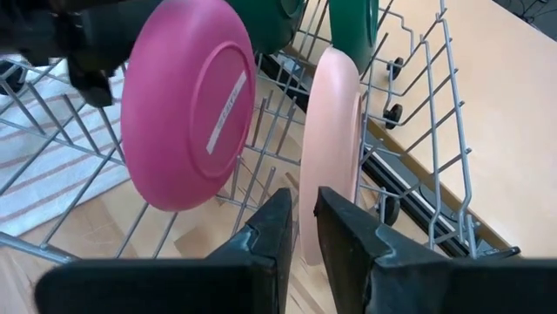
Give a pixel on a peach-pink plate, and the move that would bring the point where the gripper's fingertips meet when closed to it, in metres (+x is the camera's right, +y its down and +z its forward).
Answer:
[331, 131], offset (0.020, -0.032, 0.055)

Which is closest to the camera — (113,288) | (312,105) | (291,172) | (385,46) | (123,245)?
(113,288)

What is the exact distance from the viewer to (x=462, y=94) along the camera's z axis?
1.885ft

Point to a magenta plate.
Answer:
(188, 104)

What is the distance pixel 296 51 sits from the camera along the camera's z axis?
522mm

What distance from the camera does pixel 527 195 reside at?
0.465 metres

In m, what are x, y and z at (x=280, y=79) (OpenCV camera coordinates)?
(0.004, -0.128, 0.483)

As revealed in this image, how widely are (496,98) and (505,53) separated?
7.85 inches

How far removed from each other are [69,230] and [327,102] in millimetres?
318

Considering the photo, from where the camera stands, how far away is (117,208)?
1.085 ft

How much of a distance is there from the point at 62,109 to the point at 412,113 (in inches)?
20.94

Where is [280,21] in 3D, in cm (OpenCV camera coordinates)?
(0.3, -18.4, 39.0)

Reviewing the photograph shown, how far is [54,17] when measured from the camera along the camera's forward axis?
0.573ft

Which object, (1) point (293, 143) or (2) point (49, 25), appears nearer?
(2) point (49, 25)

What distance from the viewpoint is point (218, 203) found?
1.168 feet

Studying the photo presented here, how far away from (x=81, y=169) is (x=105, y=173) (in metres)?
0.029

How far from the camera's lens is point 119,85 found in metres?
0.412

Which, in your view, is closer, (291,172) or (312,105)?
(312,105)

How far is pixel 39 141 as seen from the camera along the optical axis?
0.351 meters
